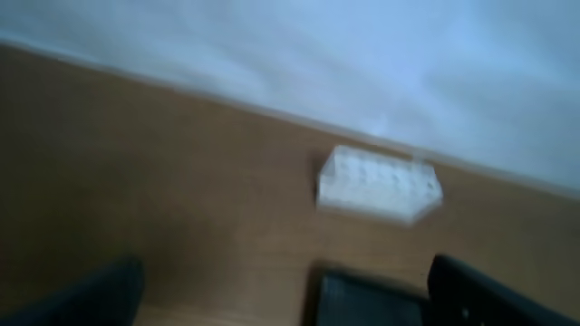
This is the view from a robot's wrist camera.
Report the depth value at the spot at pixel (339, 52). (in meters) That's 0.488 m.
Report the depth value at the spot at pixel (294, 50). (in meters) That's 0.494 m.
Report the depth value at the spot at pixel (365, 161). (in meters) That's 0.476 m.
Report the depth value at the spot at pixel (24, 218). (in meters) That's 0.373 m.
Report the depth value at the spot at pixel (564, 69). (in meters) That's 0.468 m.
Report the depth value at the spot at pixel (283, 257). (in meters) That's 0.436 m.
